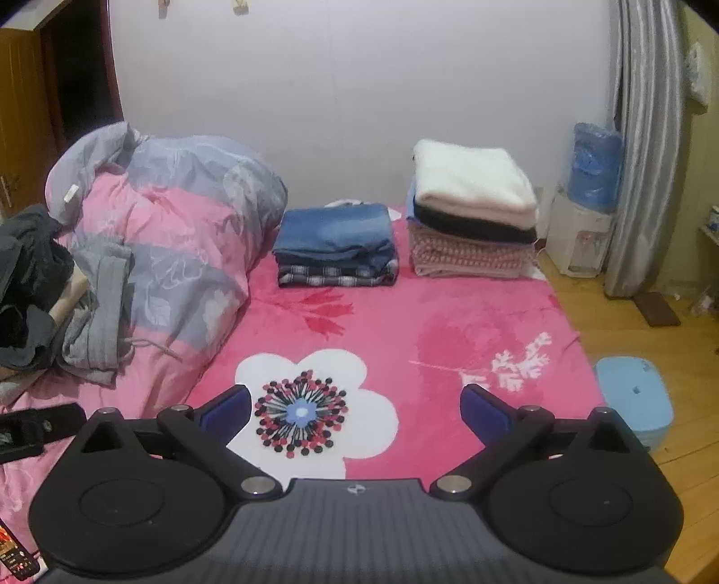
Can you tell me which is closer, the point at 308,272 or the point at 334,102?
the point at 308,272

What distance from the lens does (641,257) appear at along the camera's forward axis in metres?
1.08

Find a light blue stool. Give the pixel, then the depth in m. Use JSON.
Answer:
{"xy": [633, 400], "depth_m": 0.590}

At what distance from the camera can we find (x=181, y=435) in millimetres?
72

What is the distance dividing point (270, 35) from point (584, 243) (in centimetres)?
171.0

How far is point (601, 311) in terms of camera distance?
1.21 metres

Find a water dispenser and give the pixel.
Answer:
(584, 215)

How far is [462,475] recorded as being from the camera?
6.0cm

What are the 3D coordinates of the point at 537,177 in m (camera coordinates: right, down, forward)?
(0.871, -0.626, 1.349)

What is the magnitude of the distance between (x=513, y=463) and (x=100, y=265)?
533 millimetres

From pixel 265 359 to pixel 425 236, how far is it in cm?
35.0

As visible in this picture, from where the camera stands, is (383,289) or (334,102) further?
(334,102)

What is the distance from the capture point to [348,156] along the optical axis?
1428mm

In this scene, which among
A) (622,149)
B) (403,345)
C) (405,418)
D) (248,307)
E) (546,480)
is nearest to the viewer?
(546,480)

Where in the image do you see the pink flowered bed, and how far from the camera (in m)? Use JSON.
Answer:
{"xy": [404, 332], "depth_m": 0.525}

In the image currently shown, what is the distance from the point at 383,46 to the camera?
3.547ft

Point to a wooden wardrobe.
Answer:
(27, 112)

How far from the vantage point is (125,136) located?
0.54m

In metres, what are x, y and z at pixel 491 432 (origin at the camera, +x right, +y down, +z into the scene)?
(0.046, 0.042, 0.103)

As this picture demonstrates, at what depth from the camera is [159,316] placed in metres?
0.43

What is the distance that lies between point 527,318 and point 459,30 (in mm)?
1263
